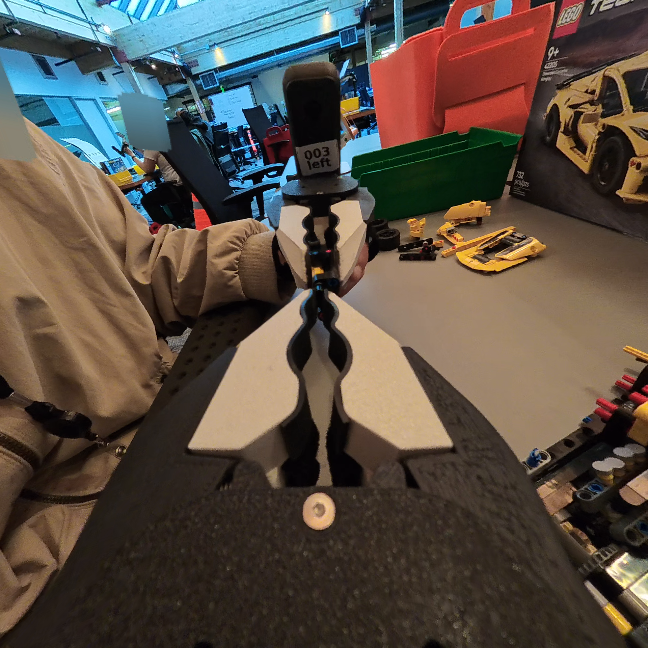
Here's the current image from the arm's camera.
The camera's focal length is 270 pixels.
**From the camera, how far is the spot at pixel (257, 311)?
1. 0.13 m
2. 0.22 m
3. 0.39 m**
3

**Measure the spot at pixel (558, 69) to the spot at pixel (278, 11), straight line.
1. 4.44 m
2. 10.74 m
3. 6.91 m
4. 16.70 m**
3

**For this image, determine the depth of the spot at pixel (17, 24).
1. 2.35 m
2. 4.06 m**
2

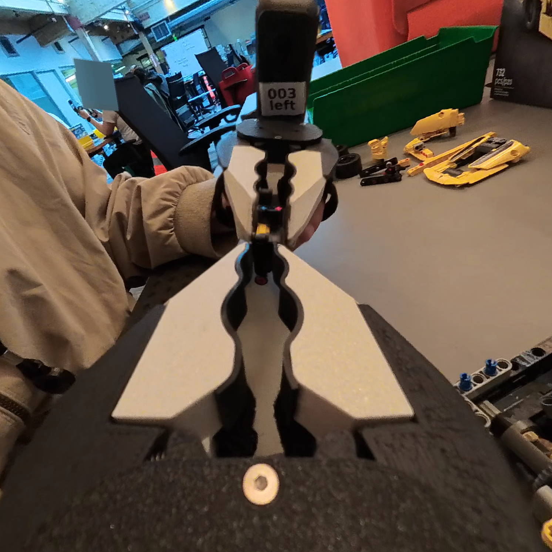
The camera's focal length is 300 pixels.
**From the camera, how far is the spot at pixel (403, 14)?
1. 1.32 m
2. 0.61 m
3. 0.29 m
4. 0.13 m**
2

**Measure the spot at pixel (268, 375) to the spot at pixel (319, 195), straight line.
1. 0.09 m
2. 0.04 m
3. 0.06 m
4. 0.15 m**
4

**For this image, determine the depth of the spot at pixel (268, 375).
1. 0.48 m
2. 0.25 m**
2

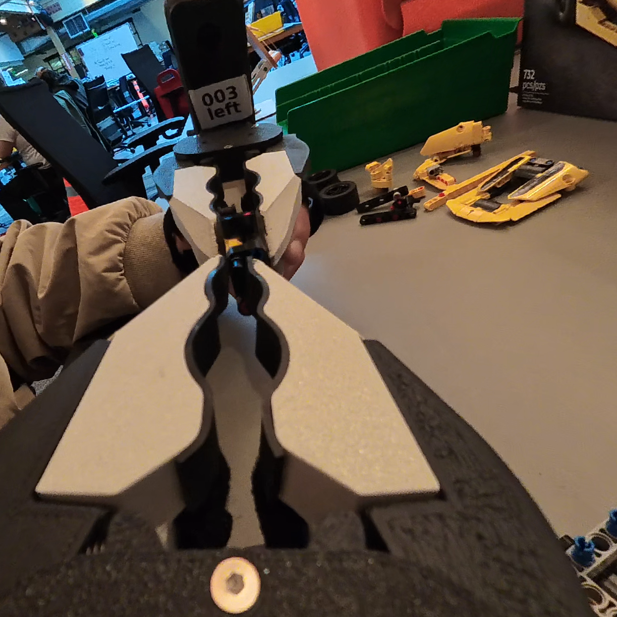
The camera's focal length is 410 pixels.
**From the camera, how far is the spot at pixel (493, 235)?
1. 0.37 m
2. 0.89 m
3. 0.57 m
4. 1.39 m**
1

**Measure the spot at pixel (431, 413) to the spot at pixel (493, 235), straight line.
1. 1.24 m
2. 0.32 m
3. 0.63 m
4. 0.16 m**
2

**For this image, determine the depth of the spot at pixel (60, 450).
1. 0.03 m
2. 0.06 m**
2

